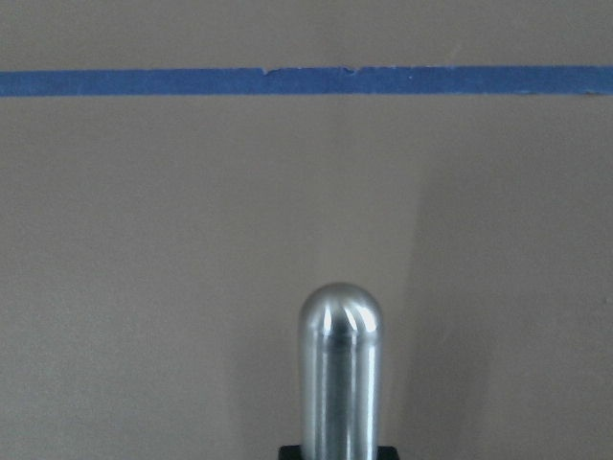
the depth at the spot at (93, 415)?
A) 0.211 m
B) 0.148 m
A) 0.211 m
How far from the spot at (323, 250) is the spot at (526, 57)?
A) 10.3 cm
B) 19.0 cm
A) 10.3 cm
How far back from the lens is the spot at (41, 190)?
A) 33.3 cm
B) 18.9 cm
B) 18.9 cm
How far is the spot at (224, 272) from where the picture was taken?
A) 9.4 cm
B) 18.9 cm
B) 18.9 cm
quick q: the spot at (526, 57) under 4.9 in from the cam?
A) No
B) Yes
A) No
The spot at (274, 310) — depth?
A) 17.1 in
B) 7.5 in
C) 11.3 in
B) 7.5 in
